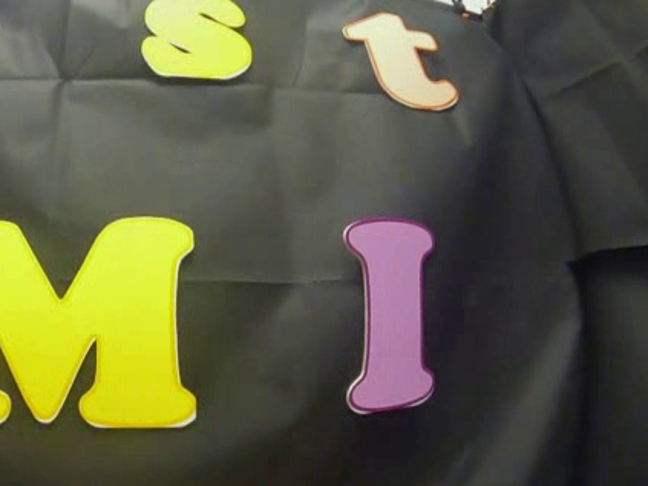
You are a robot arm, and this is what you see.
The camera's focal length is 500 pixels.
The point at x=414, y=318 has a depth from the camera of 740 millimetres.
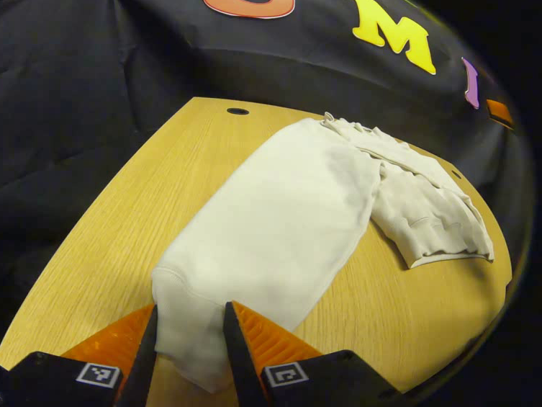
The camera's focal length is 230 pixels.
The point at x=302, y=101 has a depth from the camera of 627 millimetres.
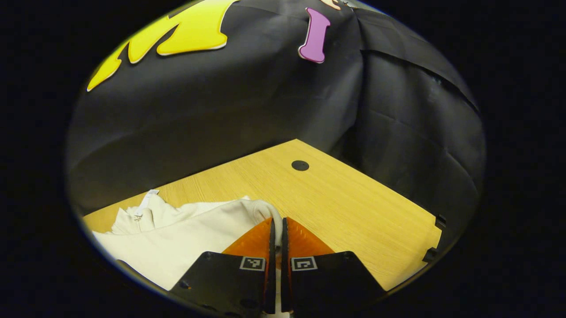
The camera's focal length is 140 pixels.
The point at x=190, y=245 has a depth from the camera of 153 millimetres.
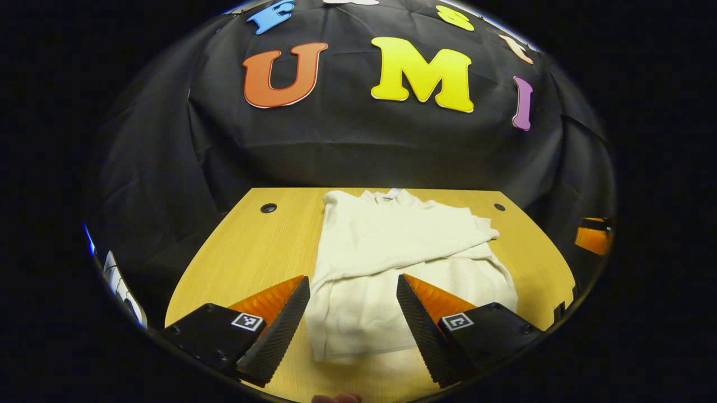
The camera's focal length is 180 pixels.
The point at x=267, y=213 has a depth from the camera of 456 millimetres.
